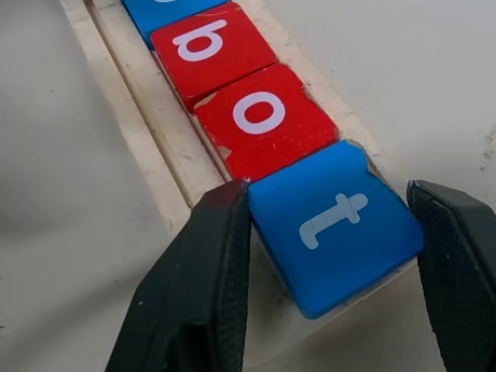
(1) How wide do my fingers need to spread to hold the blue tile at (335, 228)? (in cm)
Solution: 3.0 centimeters
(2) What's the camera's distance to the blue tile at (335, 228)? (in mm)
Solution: 89 millimeters
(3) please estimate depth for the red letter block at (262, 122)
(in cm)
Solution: 11.6 centimeters
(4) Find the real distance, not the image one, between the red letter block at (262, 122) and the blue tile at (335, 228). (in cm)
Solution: 4.0 centimeters
